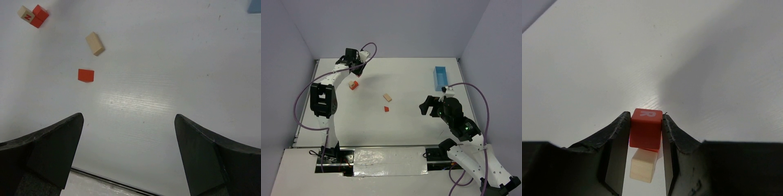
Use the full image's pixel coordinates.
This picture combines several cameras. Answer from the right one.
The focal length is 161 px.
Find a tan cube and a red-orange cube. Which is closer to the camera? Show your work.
Tan cube: pixel (643, 164), depth ≈ 19.9 cm
Red-orange cube: pixel (645, 129), depth ≈ 14.4 cm
Comparison: 14.4 < 19.9
Closer to the camera: red-orange cube
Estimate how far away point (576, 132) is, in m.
0.283
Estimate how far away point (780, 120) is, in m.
0.213
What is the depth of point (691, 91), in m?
0.231
